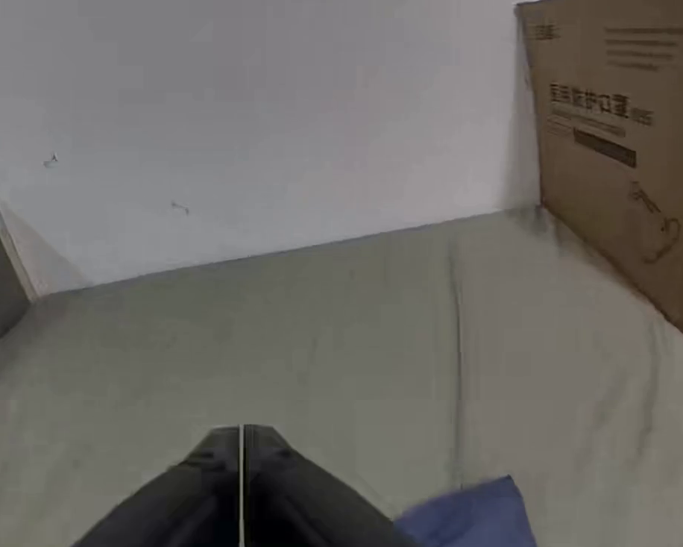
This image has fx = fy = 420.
Input: Distance of the spot at (435, 376) from the lens? [cm]
Output: 57.1 centimeters.
Input: Please verify whether the lens is less than 50 centimeters from the spot at (166, 133). Answer yes or no.
Output: No.
Input: How far is the spot at (382, 84) from where the picture was taken? [cm]
Output: The spot at (382, 84) sits about 91.5 centimeters away.
Input: Camera distance of the spot at (494, 473)? [cm]
Output: Somewhere near 41.6 centimeters.
Input: If I drew a straight line from the spot at (166, 133) to the spot at (148, 472), how long would it be? [cm]
Output: approx 78.3 centimeters
Input: Any idea how far the spot at (394, 227) is from the spot at (494, 473)? [cm]
Output: Around 73.4 centimeters, point to point.
Input: I'm wondering how far the spot at (382, 84) is from the spot at (435, 376). [cm]
Output: Straight line: 66.3 centimeters.
Input: How far off is the spot at (394, 227) from whoever took this picture? [cm]
Output: 107.2 centimeters, roughly.
